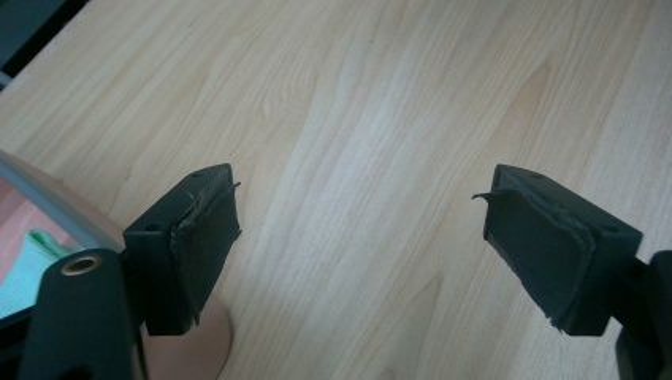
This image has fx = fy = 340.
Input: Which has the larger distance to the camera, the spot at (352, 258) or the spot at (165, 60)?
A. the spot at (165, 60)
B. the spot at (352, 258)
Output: A
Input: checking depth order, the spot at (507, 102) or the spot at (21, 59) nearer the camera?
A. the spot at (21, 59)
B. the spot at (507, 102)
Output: B
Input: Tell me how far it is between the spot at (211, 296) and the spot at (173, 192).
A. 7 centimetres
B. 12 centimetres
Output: B
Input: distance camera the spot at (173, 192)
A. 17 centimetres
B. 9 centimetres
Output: B
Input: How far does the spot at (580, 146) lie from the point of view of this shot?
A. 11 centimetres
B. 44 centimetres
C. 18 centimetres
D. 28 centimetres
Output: C
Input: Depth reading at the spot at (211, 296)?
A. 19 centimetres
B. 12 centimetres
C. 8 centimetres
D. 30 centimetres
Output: A
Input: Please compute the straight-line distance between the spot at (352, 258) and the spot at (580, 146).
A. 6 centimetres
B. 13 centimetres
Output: B
